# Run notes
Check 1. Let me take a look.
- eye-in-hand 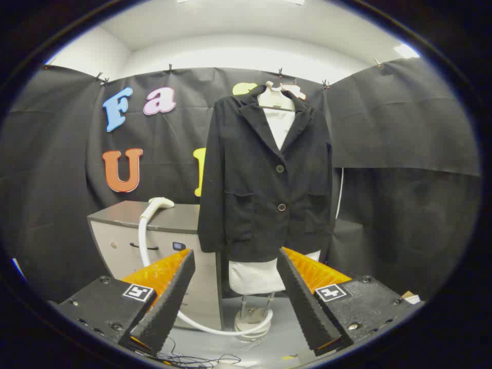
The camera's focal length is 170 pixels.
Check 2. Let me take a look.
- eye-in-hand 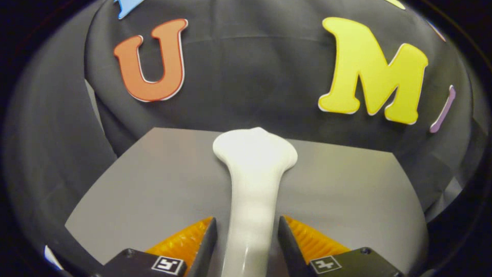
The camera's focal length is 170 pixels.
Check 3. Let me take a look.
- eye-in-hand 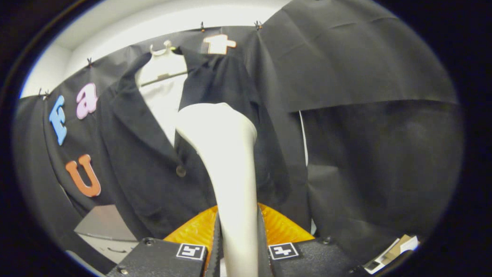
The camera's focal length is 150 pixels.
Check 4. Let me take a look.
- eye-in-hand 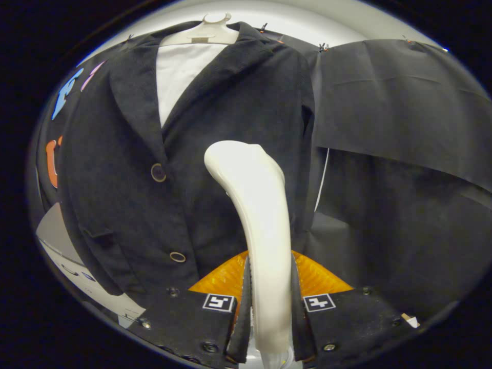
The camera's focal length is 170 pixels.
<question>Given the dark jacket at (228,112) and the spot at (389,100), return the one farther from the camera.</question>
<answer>the spot at (389,100)</answer>
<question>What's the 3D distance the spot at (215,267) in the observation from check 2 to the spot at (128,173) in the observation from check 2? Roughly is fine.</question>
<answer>18 cm</answer>
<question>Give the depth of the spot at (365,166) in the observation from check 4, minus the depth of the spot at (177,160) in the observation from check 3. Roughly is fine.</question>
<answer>29 cm</answer>
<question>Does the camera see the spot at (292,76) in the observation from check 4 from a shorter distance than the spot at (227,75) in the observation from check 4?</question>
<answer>no</answer>
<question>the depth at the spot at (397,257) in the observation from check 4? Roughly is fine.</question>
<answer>36 cm</answer>
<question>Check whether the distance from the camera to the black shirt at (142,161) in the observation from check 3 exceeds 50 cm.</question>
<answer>no</answer>
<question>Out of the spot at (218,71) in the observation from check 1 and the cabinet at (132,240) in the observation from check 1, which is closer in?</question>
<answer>the cabinet at (132,240) in the observation from check 1</answer>
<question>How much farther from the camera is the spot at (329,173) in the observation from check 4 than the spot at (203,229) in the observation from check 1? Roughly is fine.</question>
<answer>32 cm</answer>
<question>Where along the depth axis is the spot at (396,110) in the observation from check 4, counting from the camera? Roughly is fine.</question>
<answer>30 cm</answer>
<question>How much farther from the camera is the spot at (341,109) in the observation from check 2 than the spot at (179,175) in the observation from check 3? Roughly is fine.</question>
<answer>11 cm</answer>
